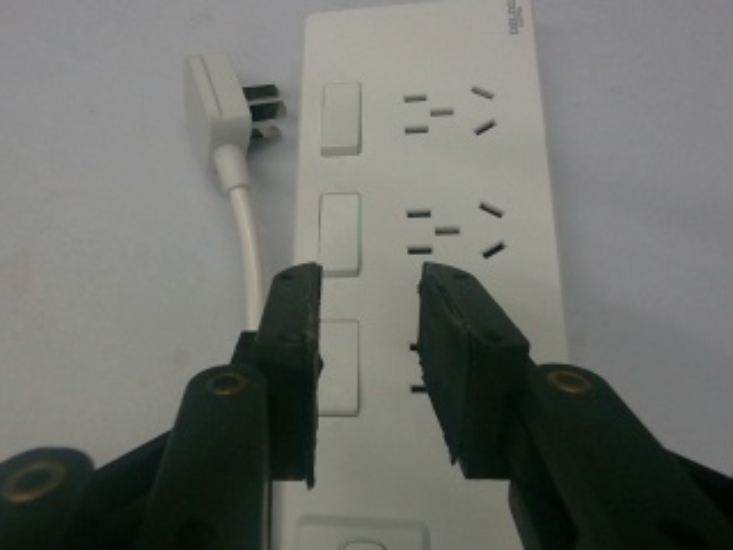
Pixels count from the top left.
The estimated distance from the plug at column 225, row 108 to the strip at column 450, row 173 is 84mm.
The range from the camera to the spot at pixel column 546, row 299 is 159mm.
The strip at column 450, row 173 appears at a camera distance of 172mm.
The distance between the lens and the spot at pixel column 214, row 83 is 180mm.
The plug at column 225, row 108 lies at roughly 178mm from the camera.
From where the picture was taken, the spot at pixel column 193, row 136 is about 202mm away.
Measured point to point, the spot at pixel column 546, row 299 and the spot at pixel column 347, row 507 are 87mm apart.
